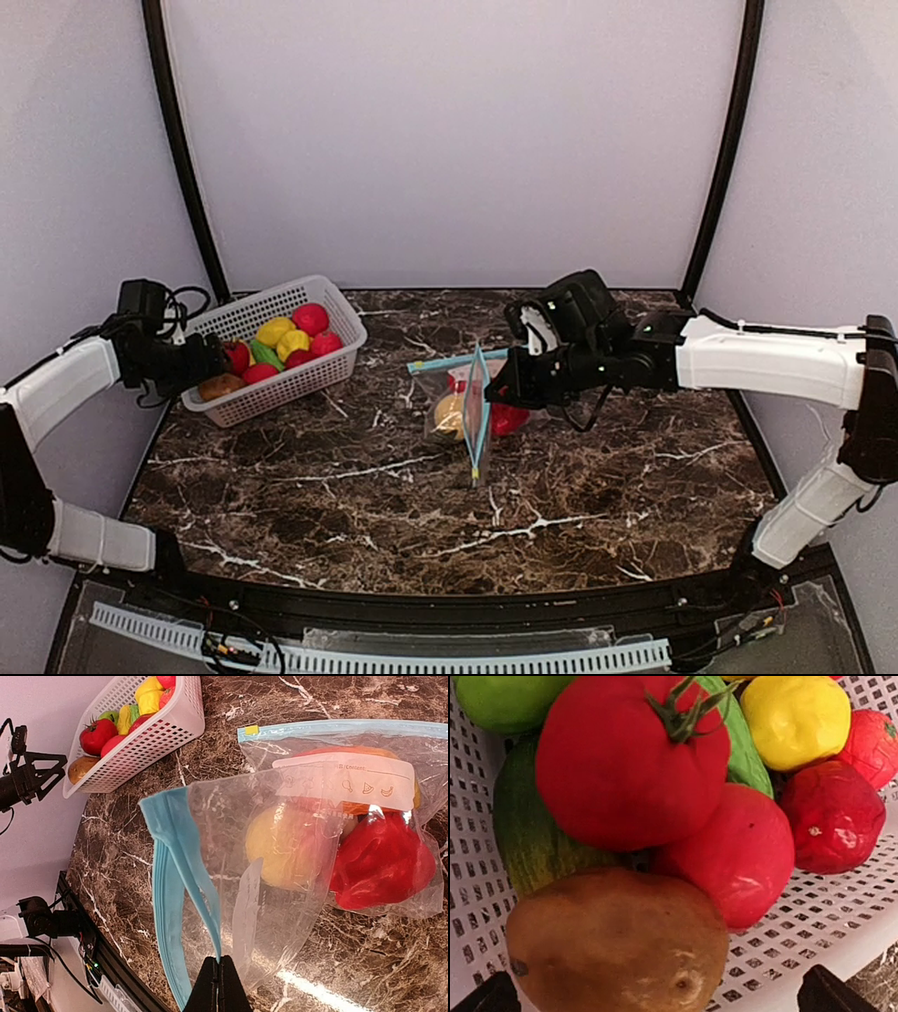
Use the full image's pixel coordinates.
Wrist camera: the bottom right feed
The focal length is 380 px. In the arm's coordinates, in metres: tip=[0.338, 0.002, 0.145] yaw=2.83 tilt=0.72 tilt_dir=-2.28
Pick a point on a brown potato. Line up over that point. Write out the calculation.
Brown potato: at (617, 951)
Going straight down, the gripper lands at: (642, 979)
Offset right in the image ≈ -0.007 m
Offset up in the image ≈ 0.009 m
Image right, in the arm's axes = (cos(yaw), sin(yaw)) = (cos(2.83), sin(2.83)) = (-0.952, 0.307)
Image up, in the arm's axes = (-sin(yaw), cos(yaw)) = (-0.307, -0.952)
Move = offset right · image right + offset up · image up = -0.007 · (-0.952, 0.307) + 0.009 · (-0.307, -0.952) = (0.004, -0.011) m
New position = tip + move = (0.338, 0.002) + (0.004, -0.011) = (0.342, -0.009) m
Distance to move = √(0.004² + (-0.011)²) = 0.012 m
Lined up before the move (within 0.02 m)? 0.012 < 0.02, so yes
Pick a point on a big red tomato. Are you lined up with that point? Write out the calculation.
Big red tomato: at (628, 752)
Going straight down, the gripper lands at: (642, 979)
Offset right in the image ≈ -0.005 m
Offset up in the image ≈ 0.071 m
Image right, in the arm's axes = (cos(yaw), sin(yaw)) = (cos(2.83), sin(2.83)) = (-0.952, 0.307)
Image up, in the arm's axes = (-sin(yaw), cos(yaw)) = (-0.307, -0.952)
Move = offset right · image right + offset up · image up = -0.005 · (-0.952, 0.307) + 0.071 · (-0.307, -0.952) = (-0.017, -0.069) m
New position = tip + move = (0.338, 0.002) + (-0.017, -0.069) = (0.321, -0.067) m
Distance to move = √((-0.017)² + (-0.069)²) = 0.071 m
Lined up (within 0.02 m)? 0.071 ≥ 0.02, so no
